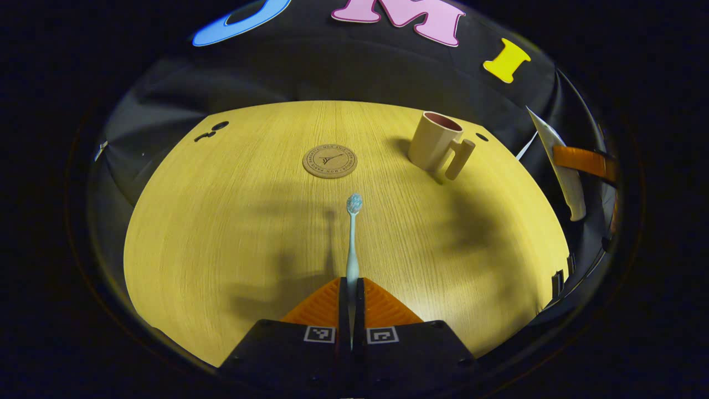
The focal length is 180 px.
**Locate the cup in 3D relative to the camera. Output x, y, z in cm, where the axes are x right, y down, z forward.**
[12.6, -10.8, 23.5]

